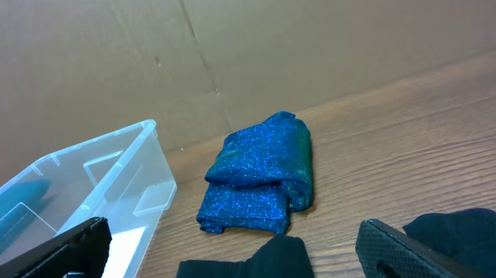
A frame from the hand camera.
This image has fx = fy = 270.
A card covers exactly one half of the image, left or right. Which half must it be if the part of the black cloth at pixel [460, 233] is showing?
Left.
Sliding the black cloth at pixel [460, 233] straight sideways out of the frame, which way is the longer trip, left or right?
Left.
